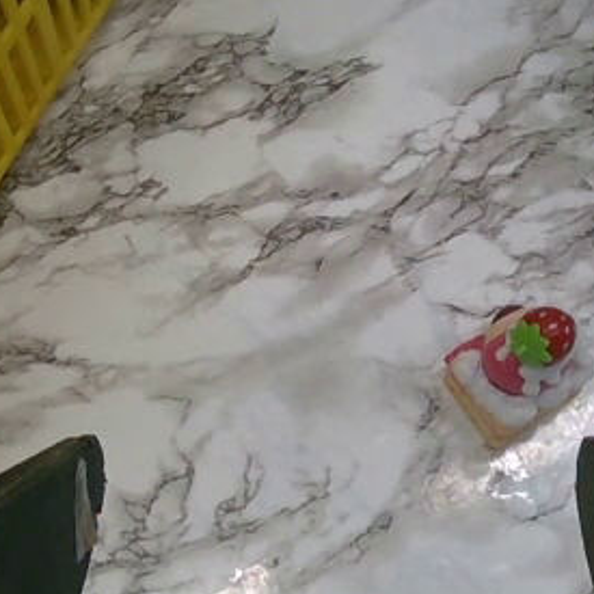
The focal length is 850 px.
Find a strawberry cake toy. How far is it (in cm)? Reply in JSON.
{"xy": [523, 370], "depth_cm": 30.9}
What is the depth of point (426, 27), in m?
0.431
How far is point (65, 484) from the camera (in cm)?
13.3
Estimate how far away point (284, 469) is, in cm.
34.5
